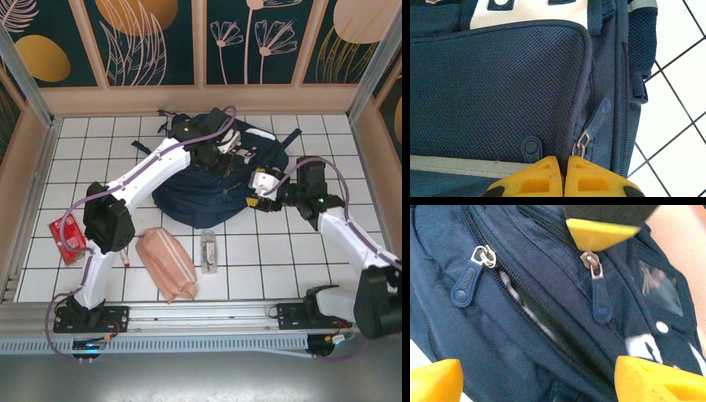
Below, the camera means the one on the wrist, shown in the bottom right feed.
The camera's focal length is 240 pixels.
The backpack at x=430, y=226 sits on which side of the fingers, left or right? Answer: left
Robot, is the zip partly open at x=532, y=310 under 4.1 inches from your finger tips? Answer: yep
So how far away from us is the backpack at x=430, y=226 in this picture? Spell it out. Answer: six inches
